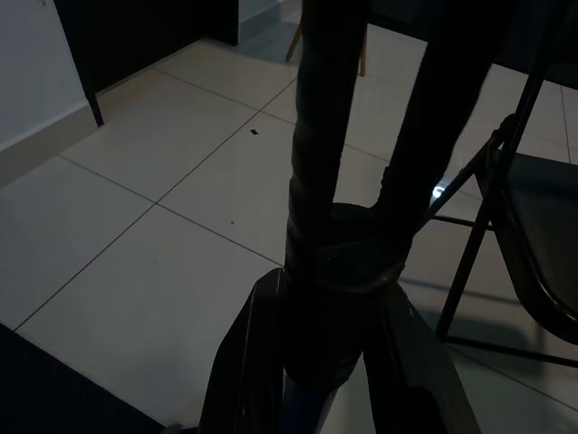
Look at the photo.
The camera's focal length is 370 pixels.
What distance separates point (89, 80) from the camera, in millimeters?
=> Approx. 1048 mm.
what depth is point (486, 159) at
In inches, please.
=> Approx. 25.4 in.
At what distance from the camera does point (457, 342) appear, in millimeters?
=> Approx. 690 mm.
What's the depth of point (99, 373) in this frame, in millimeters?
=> Approx. 699 mm.
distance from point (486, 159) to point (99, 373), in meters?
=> Approx. 0.813 m.
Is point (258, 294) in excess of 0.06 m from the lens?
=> Yes.
